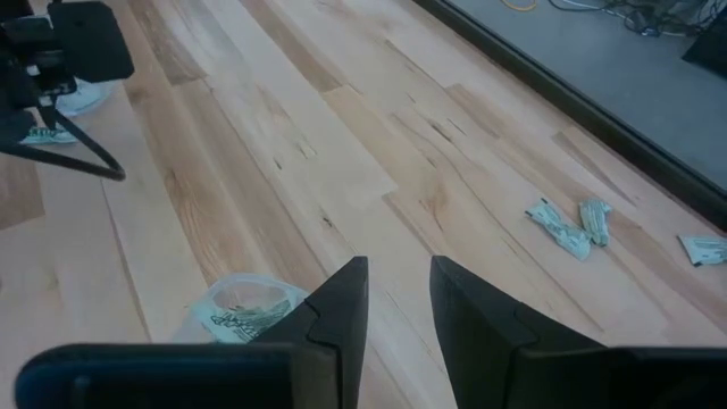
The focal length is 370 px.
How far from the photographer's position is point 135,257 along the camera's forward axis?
27.6cm

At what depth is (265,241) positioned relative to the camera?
0.292 m

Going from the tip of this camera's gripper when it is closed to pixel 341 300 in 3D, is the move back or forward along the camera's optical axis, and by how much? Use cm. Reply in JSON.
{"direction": "back", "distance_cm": 3.4}

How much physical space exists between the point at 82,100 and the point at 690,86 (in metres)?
2.705

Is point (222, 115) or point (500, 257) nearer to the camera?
point (500, 257)

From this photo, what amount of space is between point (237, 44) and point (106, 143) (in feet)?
0.640

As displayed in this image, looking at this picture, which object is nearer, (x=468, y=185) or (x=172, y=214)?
(x=172, y=214)

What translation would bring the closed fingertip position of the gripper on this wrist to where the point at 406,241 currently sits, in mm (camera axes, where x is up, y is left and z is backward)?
(-10, -23, -193)

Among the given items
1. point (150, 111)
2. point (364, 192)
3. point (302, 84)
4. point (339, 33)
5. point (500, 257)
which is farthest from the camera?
point (339, 33)

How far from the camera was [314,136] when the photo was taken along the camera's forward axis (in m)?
0.364

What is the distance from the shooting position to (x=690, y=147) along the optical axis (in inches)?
67.20

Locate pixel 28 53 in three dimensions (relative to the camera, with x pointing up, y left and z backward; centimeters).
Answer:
(10.5, 23.2, -25.4)

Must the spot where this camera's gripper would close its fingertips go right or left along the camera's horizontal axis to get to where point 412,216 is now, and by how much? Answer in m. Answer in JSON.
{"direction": "right", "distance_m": 0.030}

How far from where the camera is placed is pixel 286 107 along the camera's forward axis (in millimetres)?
387

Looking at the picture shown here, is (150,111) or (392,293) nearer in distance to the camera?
(392,293)

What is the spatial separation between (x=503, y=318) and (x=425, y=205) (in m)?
0.259

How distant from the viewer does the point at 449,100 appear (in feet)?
1.353

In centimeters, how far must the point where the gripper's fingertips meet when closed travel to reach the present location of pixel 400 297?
17.2

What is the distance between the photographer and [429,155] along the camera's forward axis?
0.362 m

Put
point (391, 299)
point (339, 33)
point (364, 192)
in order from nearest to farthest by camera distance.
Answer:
point (391, 299) < point (364, 192) < point (339, 33)

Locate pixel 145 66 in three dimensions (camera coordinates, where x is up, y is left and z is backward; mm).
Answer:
(157, 245, -411)

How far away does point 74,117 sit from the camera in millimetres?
356

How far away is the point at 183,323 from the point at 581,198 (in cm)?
34.8

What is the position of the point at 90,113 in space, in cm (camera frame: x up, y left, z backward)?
(9.2, 27.1, -36.1)

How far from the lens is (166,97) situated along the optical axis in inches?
15.07

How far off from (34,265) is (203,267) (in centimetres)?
12.1

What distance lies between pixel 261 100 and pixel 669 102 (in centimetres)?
232.5
